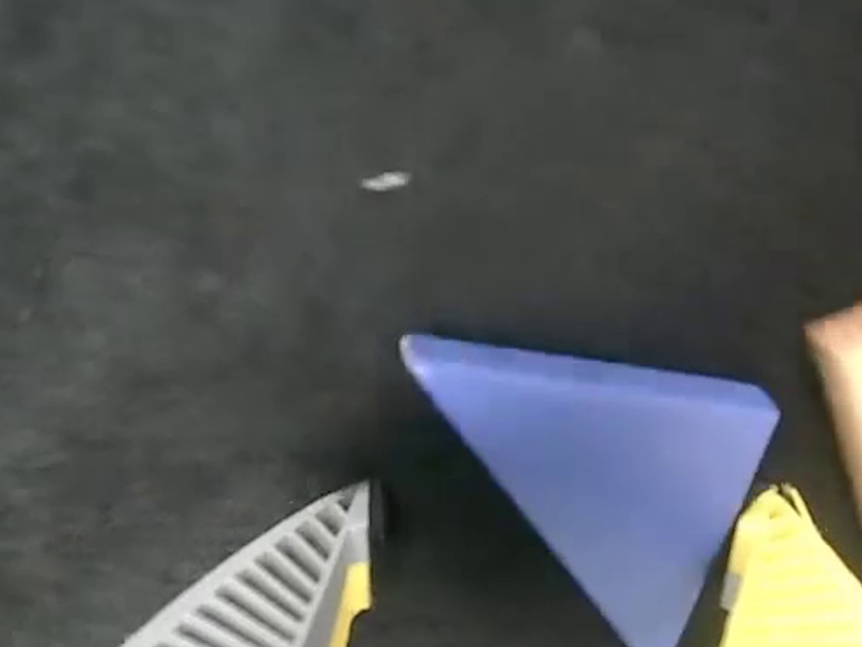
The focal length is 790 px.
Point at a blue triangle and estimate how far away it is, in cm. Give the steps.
Position in the image: (629, 462)
Opposite edges: (524, 513), (697, 375)
Size in pixels = sqrt((697 - 524)^2 + (513 - 375)^2) = 221 px
Physical size ≈ 3.0 cm
Distance = focal length * physical size / size in pixels = 790 * 3.0 / 221 = 10.7 cm
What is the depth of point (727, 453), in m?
0.107
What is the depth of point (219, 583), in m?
0.099
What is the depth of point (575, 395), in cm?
10.3
